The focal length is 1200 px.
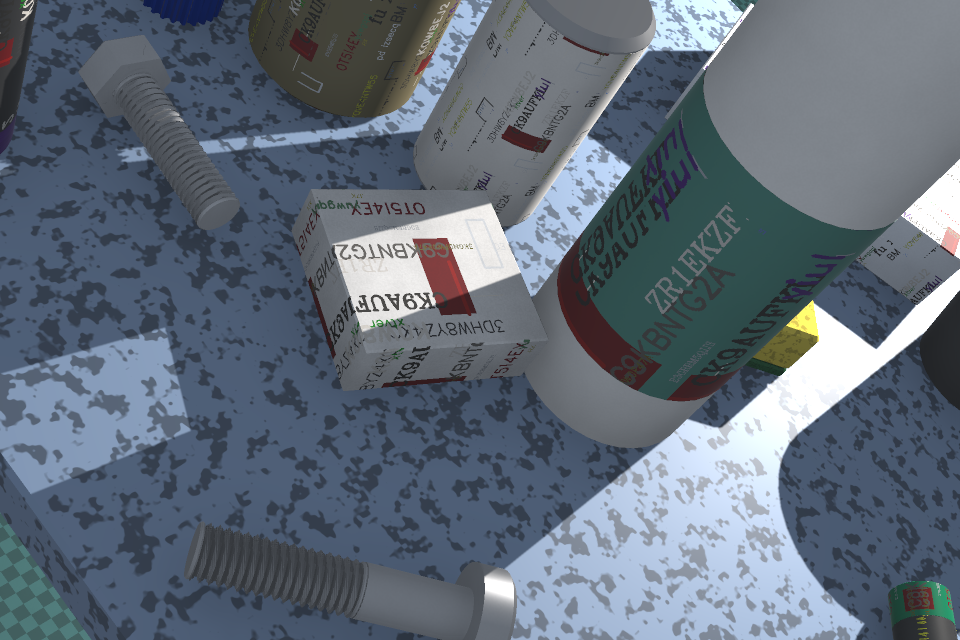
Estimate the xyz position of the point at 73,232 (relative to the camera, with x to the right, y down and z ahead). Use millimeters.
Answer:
(-159, -34, 471)

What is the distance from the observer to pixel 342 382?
48.0 cm

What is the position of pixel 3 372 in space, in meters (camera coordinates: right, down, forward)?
(-0.168, 0.019, 0.425)

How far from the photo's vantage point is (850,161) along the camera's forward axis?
38.9 centimetres

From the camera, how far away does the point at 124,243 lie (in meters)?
0.478

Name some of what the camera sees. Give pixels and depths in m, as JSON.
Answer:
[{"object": "box", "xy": [415, 287], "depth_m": 0.488}]

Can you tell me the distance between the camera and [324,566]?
40.1cm

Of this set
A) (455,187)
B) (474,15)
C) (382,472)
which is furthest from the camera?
(474,15)

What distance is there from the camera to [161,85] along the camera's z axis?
51.6 centimetres

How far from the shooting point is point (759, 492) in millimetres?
543

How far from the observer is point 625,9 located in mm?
498

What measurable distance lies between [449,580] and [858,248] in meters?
0.193

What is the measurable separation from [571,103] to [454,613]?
0.712 ft

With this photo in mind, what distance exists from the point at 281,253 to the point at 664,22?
340 millimetres

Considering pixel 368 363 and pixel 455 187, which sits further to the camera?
pixel 455 187

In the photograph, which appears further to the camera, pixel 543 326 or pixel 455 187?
pixel 455 187

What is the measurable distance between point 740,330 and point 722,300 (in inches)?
0.78

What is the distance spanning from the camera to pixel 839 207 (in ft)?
1.326
